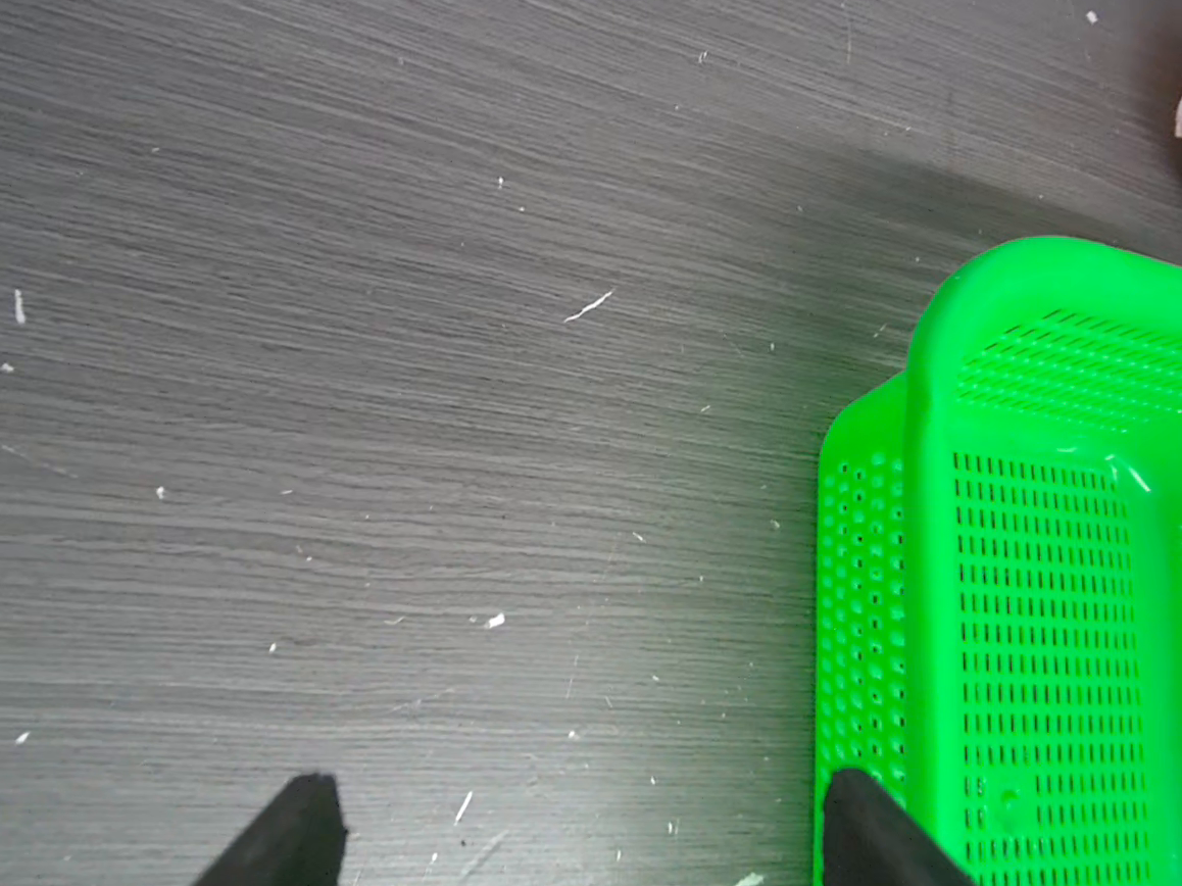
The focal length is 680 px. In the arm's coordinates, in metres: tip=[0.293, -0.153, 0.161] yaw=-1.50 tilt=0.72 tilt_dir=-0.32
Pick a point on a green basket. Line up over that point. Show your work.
Green basket: at (1176, 694)
Going straight down, the gripper lands at: (428, 667)
Error right in the picture: about 0.355 m
Error up in the picture: about -0.028 m
Picture right, in the arm's axes = (cos(yaw), sin(yaw)) = (cos(-1.50), sin(-1.50)) = (0.071, -0.997)
Picture up, in the arm's axes = (-sin(yaw), cos(yaw)) = (0.997, 0.071)
Move = error right * picture right + error up * picture up = 0.355 * (0.071, -0.997) + (-0.028) * (0.997, 0.071) = (-0.003, -0.356) m
Goal = tip + move = (0.293, -0.153) + (-0.003, -0.356) = (0.290, -0.509) m
Length of the move = sqrt((-0.003)^2 + (-0.356)^2) = 0.356 m
Lined up to begin with (within 0.02 m)? 0.356 >= 0.02, so no
